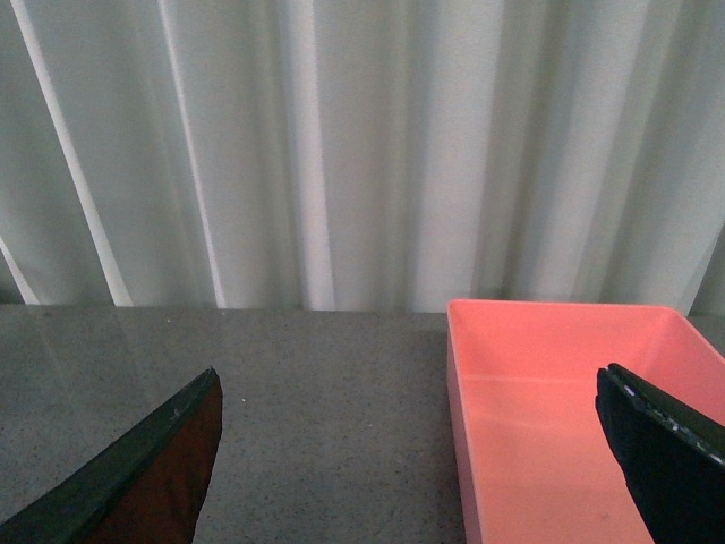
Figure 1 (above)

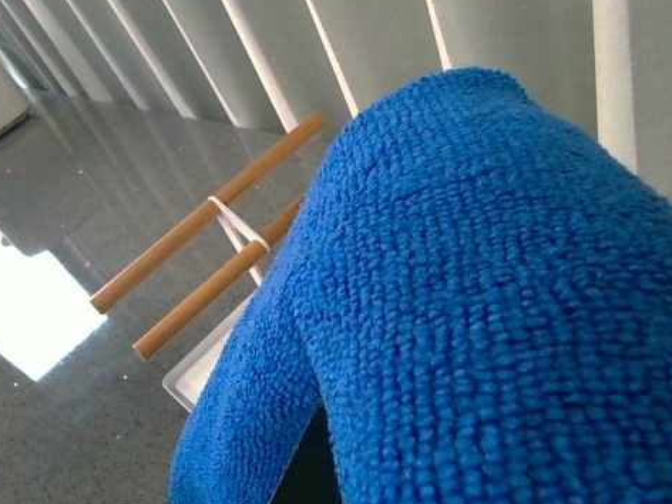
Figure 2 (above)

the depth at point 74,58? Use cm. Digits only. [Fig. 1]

51.2

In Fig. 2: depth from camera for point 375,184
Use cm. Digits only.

8.4

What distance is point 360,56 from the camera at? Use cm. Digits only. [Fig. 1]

51.4

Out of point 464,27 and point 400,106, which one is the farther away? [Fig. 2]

point 464,27

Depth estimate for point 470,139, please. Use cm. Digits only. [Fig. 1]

53.8

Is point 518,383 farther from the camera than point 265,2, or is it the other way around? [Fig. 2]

point 265,2

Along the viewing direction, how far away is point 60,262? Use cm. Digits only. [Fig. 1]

68.8

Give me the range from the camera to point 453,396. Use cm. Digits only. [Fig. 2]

6.1

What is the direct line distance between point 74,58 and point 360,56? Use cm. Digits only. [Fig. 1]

32.9

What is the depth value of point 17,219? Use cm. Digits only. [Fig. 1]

62.8

